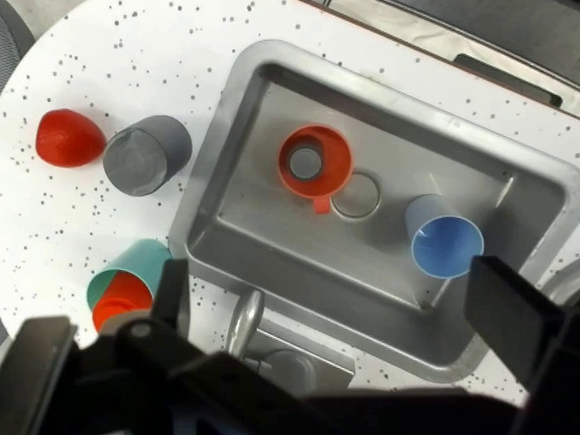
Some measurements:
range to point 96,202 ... 39.8 centimetres
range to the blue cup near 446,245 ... 35.9 centimetres
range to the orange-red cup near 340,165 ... 38.4 centimetres
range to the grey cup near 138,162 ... 31.8 centimetres
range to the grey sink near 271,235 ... 44.2 centimetres
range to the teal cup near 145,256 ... 36.6 centimetres
